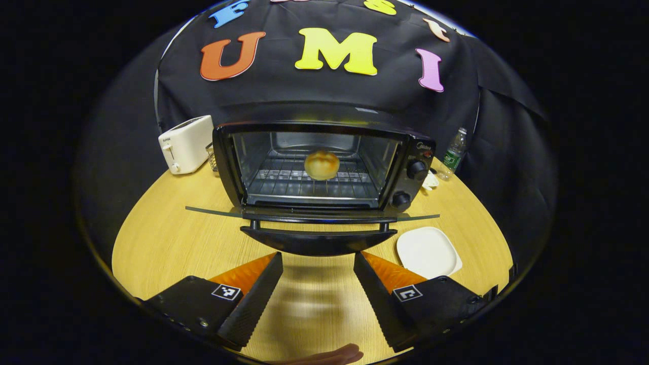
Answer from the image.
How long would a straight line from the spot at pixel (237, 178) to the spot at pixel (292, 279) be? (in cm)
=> roughly 19.8 cm
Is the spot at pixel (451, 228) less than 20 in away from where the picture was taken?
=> yes
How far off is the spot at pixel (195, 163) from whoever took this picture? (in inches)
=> I'd estimate 14.9 in.
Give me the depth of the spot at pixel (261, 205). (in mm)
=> That's 274 mm.
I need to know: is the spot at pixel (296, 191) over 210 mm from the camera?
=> yes
